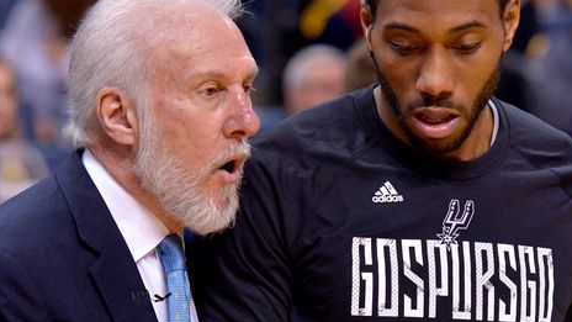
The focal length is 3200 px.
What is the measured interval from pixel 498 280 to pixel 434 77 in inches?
18.2

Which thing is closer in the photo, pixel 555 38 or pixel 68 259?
pixel 68 259

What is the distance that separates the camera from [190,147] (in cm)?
548

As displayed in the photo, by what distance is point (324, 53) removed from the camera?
13.6m

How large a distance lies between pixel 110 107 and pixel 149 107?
0.08 meters

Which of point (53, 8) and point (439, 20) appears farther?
point (53, 8)

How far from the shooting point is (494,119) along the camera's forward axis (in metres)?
5.80

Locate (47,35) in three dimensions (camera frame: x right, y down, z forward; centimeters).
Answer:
(-115, -60, 1538)

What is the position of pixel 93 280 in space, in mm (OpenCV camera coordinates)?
(-325, 201, 5392)

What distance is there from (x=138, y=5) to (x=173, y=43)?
98 mm

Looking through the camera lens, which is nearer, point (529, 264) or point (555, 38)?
point (529, 264)

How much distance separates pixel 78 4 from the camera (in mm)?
15189

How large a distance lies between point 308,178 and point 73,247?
42cm

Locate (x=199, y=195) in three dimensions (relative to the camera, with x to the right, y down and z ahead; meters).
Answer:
(-0.15, 0.06, 5.39)

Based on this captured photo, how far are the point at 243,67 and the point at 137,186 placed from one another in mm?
278

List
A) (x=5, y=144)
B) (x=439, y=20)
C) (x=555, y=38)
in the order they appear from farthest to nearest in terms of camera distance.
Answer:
1. (x=555, y=38)
2. (x=5, y=144)
3. (x=439, y=20)

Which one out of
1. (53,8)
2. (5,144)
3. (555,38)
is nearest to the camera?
(5,144)

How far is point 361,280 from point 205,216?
28 cm

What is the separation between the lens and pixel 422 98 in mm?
5261

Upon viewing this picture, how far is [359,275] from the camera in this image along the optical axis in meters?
5.33

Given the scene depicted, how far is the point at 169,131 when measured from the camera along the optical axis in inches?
215

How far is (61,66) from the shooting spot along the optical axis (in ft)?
50.5

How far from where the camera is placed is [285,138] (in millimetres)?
5570
